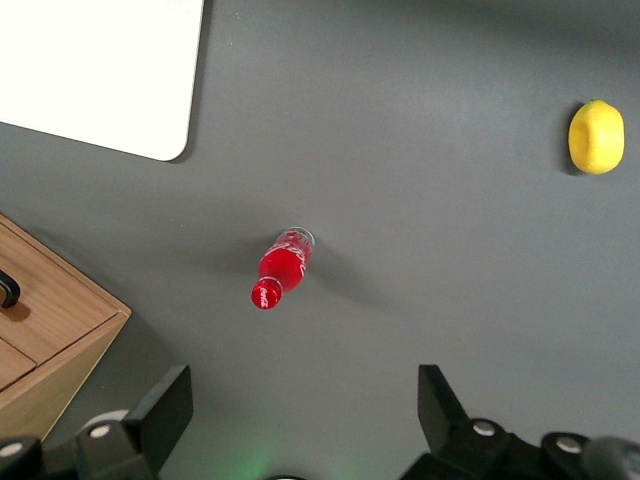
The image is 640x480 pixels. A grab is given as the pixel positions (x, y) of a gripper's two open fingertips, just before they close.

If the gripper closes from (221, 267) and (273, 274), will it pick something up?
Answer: No

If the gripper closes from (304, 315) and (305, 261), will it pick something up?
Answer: No

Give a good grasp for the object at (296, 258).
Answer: [[236, 281], [305, 280]]

